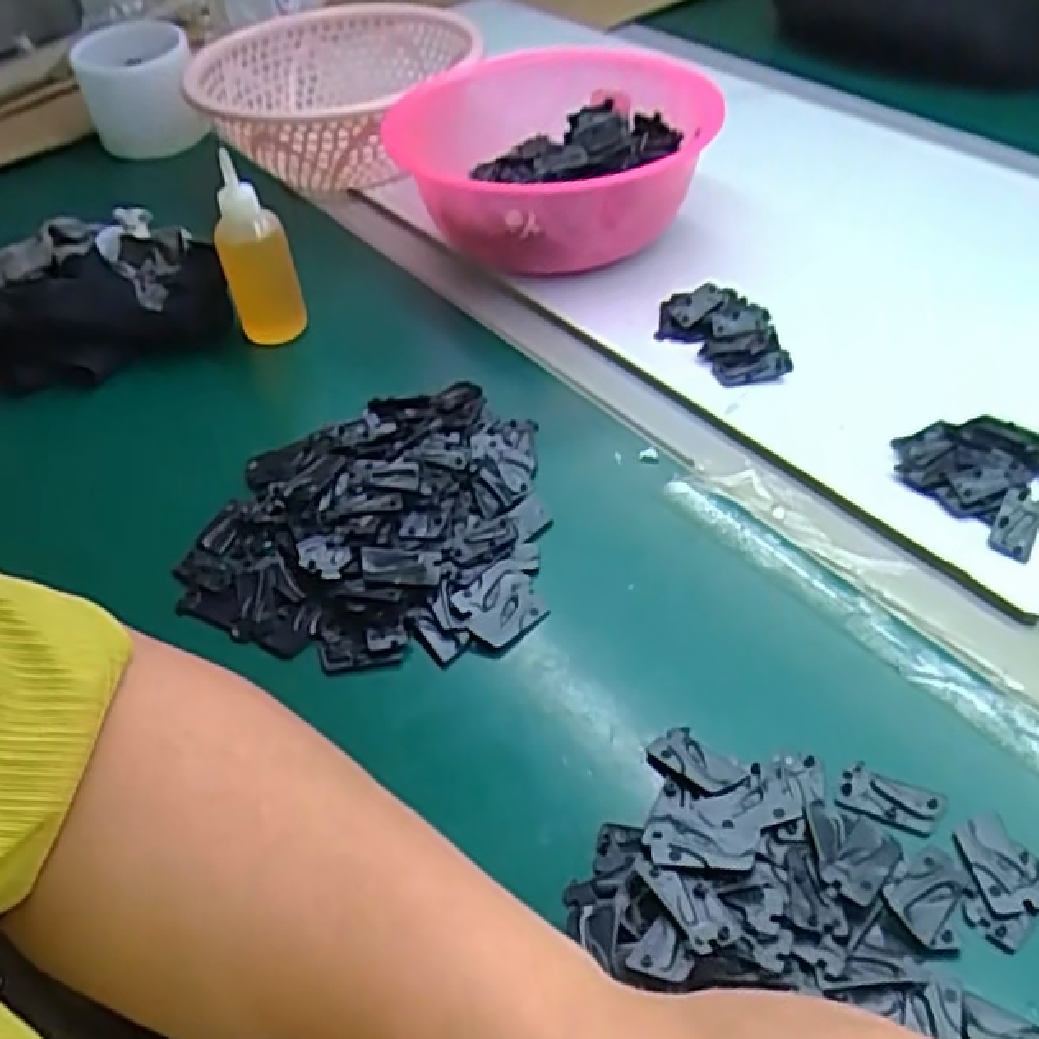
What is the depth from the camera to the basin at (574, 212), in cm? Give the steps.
Edges: (382, 139), (725, 121)
Real size across the line of sight ≈ 21.0 cm
Size in pixels = √((725 − 382)² + (139 − 121)²) = 343 px
Focal length ≈ 990 px
Distance from the camera = focal length × real size / size in pixels = 990 × 21.0 / 343 = 60.6 cm
